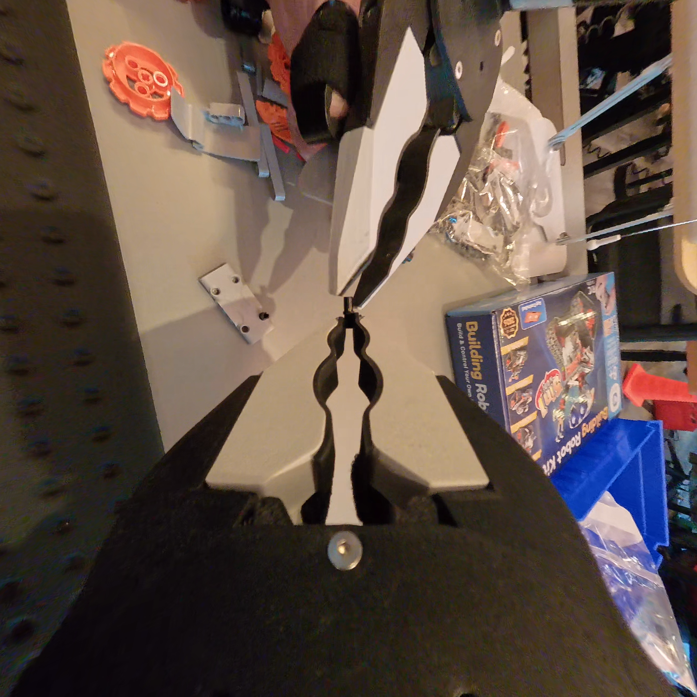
Is the surface at x=97, y=428 out past 30 cm from the camera? Answer yes or no. No
Need depth of the surface at x=365, y=518 from the camera. Measure in cm. About 27.3 cm
How far from the surface at x=145, y=281 is the surface at x=417, y=203 (cm)? About 17.3 cm
Distance of the surface at x=145, y=281 from the lens (cm)? About 18.9 cm
